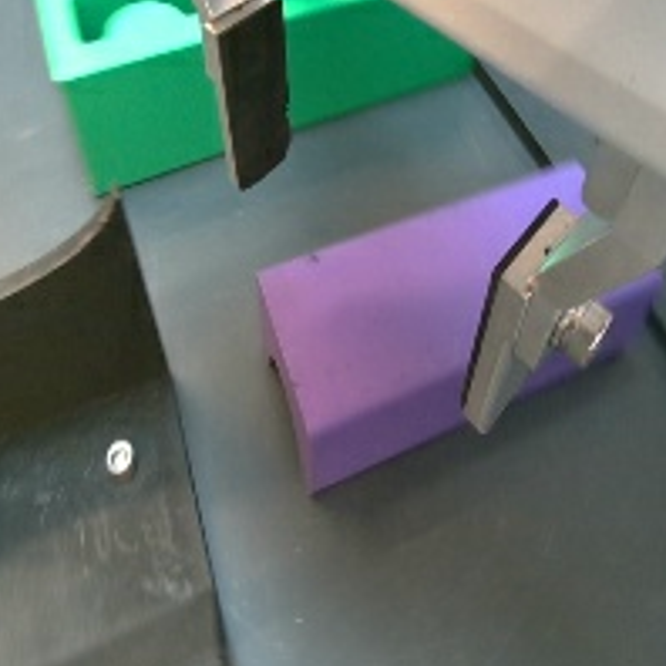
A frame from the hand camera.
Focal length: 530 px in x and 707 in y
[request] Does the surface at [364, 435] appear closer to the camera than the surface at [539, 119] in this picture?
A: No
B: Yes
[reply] B
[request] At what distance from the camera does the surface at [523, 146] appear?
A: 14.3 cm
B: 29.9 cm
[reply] B
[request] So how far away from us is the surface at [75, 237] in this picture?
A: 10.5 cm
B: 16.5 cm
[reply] B
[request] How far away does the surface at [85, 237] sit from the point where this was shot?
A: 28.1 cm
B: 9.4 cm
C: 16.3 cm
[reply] C
